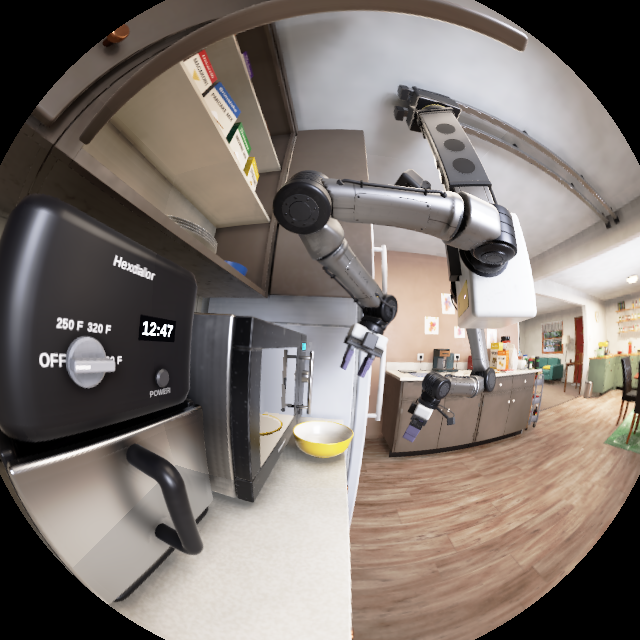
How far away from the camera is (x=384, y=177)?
133.7cm

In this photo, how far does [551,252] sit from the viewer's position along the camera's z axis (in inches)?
58.19

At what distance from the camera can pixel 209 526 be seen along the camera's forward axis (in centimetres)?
17.0

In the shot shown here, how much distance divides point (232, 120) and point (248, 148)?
16.7 cm

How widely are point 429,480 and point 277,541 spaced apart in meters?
1.879

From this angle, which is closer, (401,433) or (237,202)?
(237,202)

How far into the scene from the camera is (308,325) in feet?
2.647

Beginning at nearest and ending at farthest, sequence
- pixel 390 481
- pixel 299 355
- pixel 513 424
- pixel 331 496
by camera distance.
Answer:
1. pixel 331 496
2. pixel 299 355
3. pixel 390 481
4. pixel 513 424

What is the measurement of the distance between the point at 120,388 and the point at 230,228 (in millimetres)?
914

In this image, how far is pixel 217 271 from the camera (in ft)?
1.613

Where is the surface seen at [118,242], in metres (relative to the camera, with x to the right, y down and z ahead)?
(-0.156, -0.060, 0.105)

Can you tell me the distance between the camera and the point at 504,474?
1049mm

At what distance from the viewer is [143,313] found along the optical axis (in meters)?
0.142

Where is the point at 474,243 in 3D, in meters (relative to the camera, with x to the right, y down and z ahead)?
(0.278, -0.138, 0.299)

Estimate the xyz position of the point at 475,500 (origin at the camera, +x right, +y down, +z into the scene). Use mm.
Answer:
(1169, 1356, 883)

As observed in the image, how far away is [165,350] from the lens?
172 mm

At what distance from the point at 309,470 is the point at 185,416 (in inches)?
12.26

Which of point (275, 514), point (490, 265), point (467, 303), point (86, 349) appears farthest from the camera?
point (467, 303)

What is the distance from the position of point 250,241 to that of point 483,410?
262.5 cm

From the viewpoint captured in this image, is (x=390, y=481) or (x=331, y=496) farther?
(x=390, y=481)

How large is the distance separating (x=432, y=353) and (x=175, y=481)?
9.190ft

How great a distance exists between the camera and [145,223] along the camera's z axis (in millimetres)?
235

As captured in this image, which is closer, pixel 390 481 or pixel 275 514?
pixel 275 514
